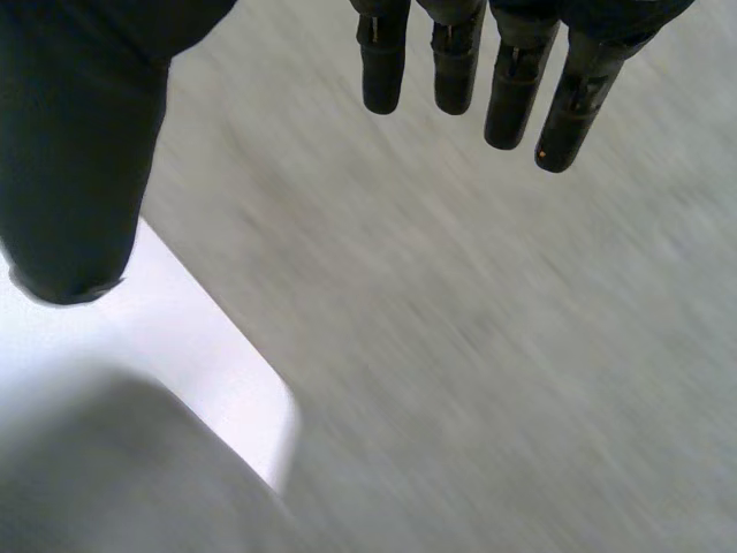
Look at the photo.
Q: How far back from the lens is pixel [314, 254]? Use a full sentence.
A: From the look of it, pixel [314, 254] is 583 mm from the camera.
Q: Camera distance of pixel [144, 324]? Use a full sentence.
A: In camera coordinates, pixel [144, 324] has a depth of 453 mm.
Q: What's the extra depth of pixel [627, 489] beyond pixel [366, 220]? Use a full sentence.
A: Seen from the camera, pixel [627, 489] lies further off than pixel [366, 220] by about 100 mm.
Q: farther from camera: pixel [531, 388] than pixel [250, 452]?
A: Yes
